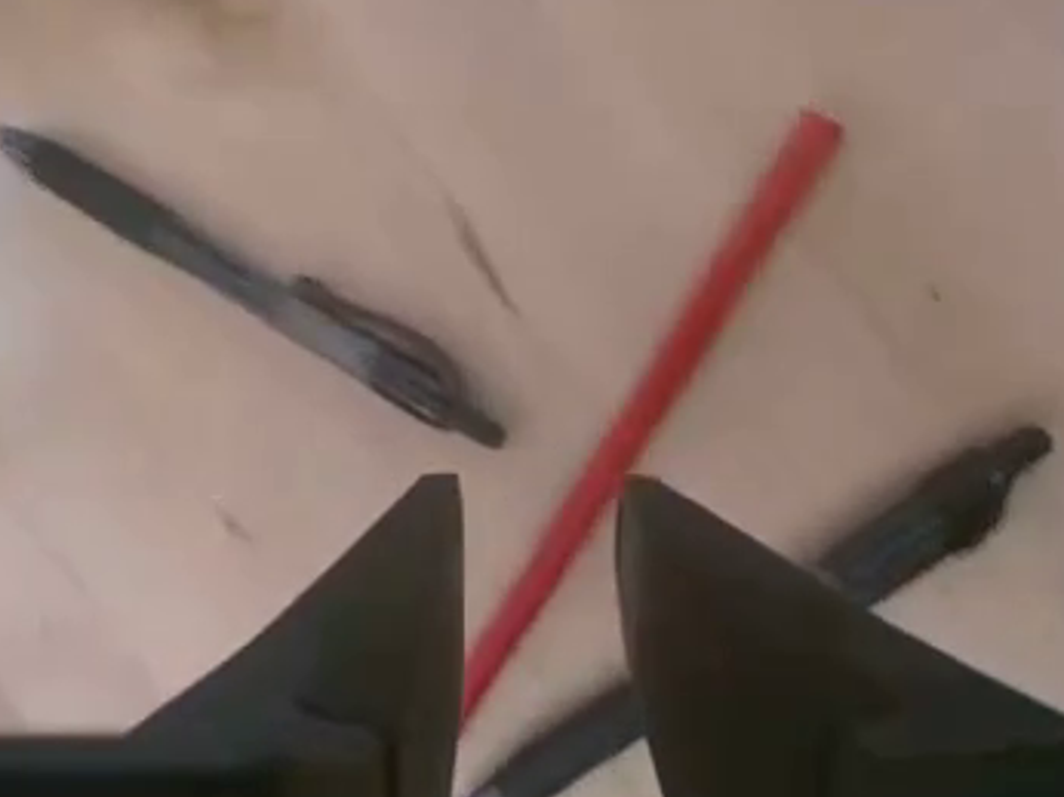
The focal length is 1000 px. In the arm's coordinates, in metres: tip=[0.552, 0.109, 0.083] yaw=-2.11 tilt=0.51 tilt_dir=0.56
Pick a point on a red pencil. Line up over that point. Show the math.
Red pencil: at (662, 395)
Going straight down, the gripper lands at: (719, 404)
Offset right in the picture ≈ -0.010 m
Offset up in the picture ≈ 0.001 m
Picture right, in the arm's axes = (cos(yaw), sin(yaw)) = (cos(-2.11), sin(-2.11)) = (-0.513, -0.858)
Picture up, in the arm's axes = (-sin(yaw), cos(yaw)) = (0.858, -0.513)
Move = offset right × picture right + offset up × picture up = -0.010 × (-0.513, -0.858) + 0.001 × (0.858, -0.513) = (0.006, 0.008) m
Goal = tip + move = (0.552, 0.109) + (0.006, 0.008) = (0.558, 0.117) m
Length of the move = √(0.006² + 0.008²) = 0.010 m
Lined up before moving (within 0.02 m)? 0.010 < 0.02, so yes
